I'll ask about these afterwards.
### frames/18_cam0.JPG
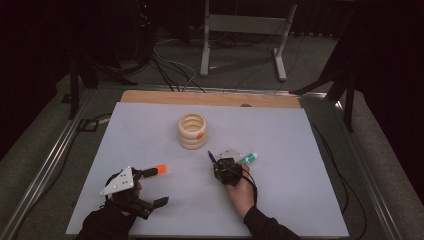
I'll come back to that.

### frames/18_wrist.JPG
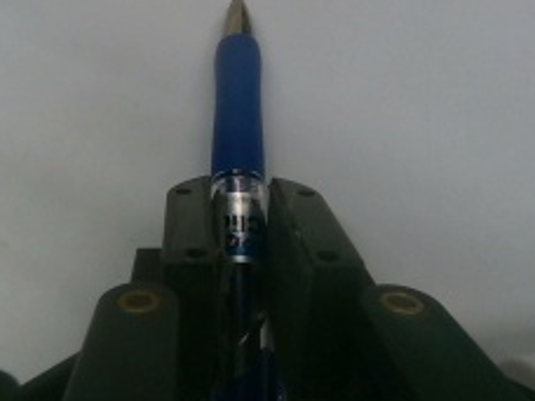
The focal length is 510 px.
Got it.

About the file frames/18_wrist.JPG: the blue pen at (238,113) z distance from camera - 10.0 centimetres.
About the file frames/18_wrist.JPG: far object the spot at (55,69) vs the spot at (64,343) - The spot at (55,69).
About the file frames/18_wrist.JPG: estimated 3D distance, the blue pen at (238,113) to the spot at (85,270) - 4.7 centimetres.
